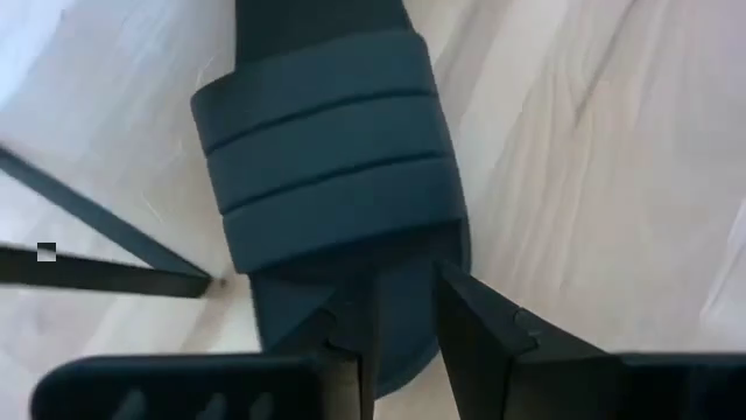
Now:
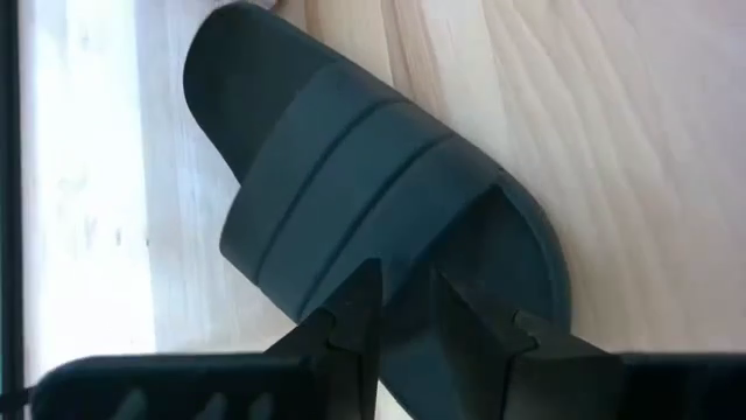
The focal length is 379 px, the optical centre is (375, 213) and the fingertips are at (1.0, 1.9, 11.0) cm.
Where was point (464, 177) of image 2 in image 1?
[442, 199]
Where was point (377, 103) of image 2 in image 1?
[421, 91]
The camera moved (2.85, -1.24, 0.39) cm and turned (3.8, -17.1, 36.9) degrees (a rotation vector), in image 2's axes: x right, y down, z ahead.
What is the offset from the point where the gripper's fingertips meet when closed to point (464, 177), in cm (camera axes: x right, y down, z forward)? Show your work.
In image 1: (442, 199)
Lens distortion: small
With the camera's turn undone = (442, 199) rotated by (-3.8, 17.1, -36.9) degrees = (543, 144)
Disparity in x = 543 - 464 = 79 px
Pixels from centre = 543 - 375 = 168 px
Depth = (focal length · move right - pixels from centre · move ahead) / disparity = (379 · 2.85 - 168 · 0.39) / 79 = (1080.15 - 65.52) / 79 = 1014.63 / 79 = 12.8 cm
Right of the camera = (x - centre x) · depth / focal length = (464 - 375) · 12.8 / 379 = 3.0 cm
Down from the camera = (y - centre y) · depth / focal length = (177 - 213) · 12.8 / 379 = -1.2 cm
From the fingertips = (right, down, depth) - fingertips = (3.0, -1.2, 12.8) - (1.0, 1.9, 11.0) = (2.0, -3.1, 1.8) cm
Would the fingertips close on that exact spot? no
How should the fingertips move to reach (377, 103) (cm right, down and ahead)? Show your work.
In image 1: (421, 91)
Lens distortion: small
With the camera's turn undone = (421, 91) rotated by (-3.8, 17.1, -36.9) degrees = (453, 72)
Disparity in x = 453 - 377 = 76 px
Pixels from centre = 453 - 375 = 78 px
Depth = (focal length · move right - pixels from centre · move ahead) / disparity = (379 · 2.85 - 78 · 0.39) / 76 = (1080.15 - 30.42) / 76 = 1049.73 / 76 = 13.8 cm
Right of the camera = (x - centre x) · depth / focal length = (377 - 375) · 13.8 / 379 = 0.1 cm
Down from the camera = (y - centre y) · depth / focal length = (103 - 213) · 13.8 / 379 = -4.0 cm
From the fingertips = (right, down, depth) - fingertips = (0.1, -4.0, 13.8) - (1.0, 1.9, 11.0) = (-0.9, -5.9, 2.8) cm
Would the fingertips close on that exact spot? no
